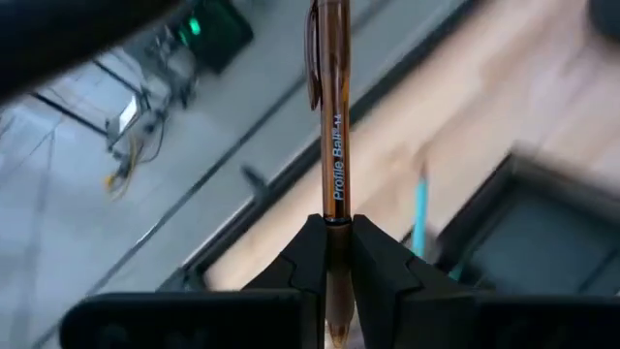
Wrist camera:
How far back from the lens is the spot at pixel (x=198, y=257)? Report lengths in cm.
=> 43.7 centimeters or so.
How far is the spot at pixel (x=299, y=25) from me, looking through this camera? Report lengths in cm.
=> Maybe 230.6 centimeters.
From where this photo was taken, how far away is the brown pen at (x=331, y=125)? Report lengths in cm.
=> Approximately 9.6 centimeters.
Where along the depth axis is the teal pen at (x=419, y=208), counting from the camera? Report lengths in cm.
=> Close to 32.3 centimeters.
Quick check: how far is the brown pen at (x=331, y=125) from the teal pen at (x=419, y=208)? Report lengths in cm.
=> I get 25.5 centimeters.
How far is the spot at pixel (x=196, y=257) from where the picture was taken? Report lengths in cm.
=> Looks like 43.8 centimeters.
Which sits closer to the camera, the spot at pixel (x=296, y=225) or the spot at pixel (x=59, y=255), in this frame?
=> The spot at pixel (x=296, y=225) is nearer.
